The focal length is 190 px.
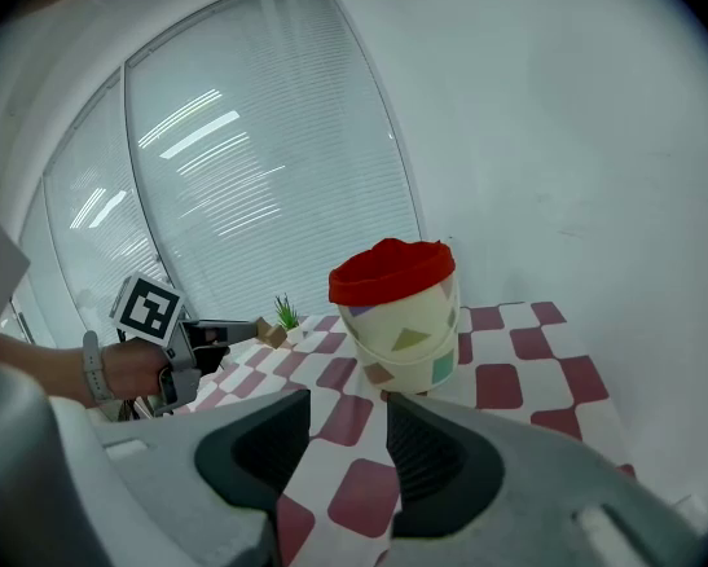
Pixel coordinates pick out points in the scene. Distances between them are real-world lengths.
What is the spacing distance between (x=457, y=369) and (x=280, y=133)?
89.2 centimetres

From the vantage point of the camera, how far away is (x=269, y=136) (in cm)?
61.2

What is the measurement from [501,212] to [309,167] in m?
0.74

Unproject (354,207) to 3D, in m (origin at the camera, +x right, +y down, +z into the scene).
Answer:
(0.000, -0.288, 0.724)

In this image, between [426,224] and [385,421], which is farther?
[426,224]

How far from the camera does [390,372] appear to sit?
26.3cm

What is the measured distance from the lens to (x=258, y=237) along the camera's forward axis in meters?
0.72

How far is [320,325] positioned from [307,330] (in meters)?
0.04

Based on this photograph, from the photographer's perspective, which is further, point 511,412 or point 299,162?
point 299,162

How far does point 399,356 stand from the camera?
0.802ft

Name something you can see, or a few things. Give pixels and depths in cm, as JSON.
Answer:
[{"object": "bucket", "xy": [400, 313], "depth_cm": 22.3}]

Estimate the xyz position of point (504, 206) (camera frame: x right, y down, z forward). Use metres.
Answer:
(0.561, -0.297, 0.613)

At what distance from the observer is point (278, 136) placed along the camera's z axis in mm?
617

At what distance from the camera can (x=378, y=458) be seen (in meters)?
0.19

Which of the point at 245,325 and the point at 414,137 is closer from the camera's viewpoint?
the point at 245,325

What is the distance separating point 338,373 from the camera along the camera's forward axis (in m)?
0.36

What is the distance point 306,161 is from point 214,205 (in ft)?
1.32

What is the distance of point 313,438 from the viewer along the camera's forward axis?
0.23 meters
